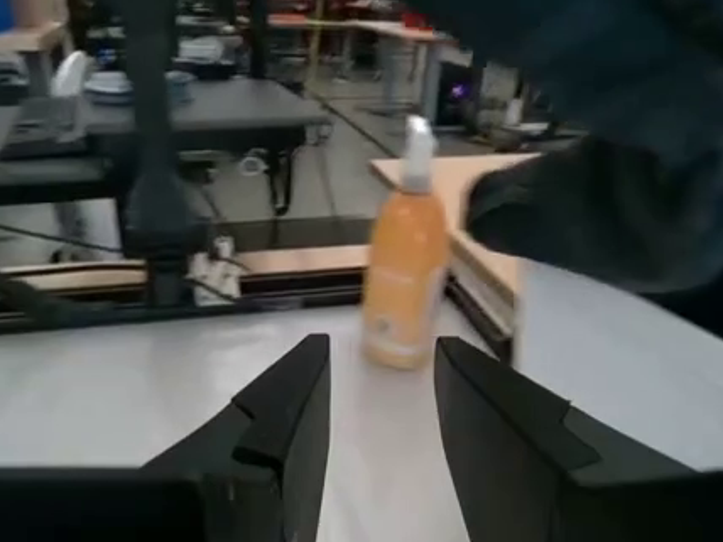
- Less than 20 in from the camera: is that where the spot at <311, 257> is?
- no
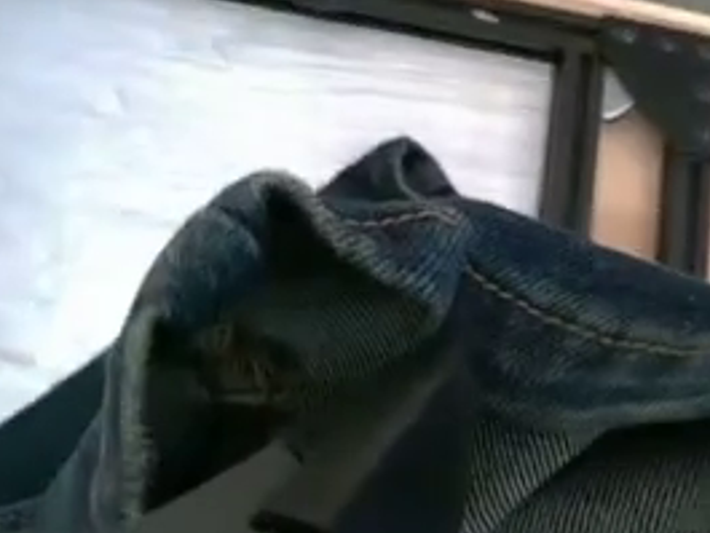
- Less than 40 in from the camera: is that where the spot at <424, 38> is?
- yes
